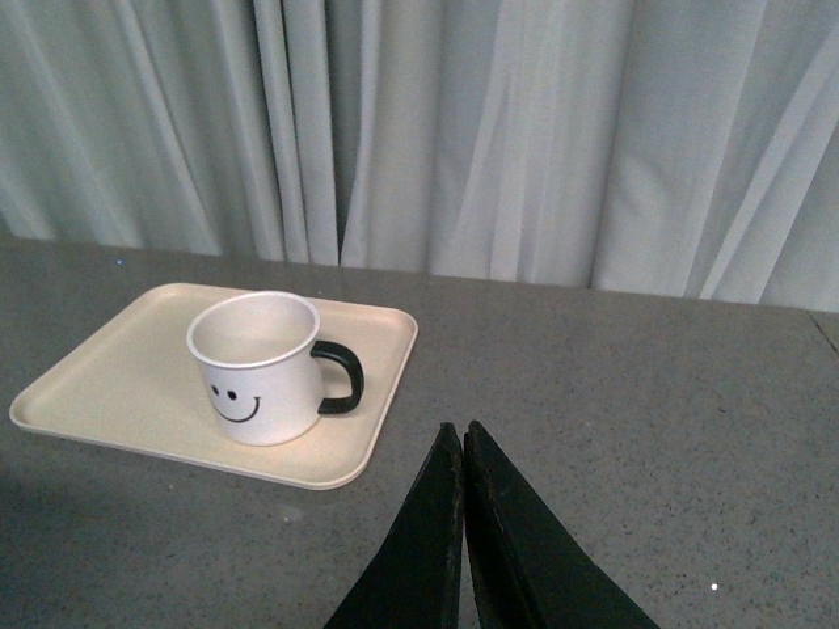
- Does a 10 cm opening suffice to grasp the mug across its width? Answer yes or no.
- yes
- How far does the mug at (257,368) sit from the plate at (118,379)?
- 20.7 cm
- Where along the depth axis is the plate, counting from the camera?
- 46.4 cm
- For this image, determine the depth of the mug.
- 34.0 cm
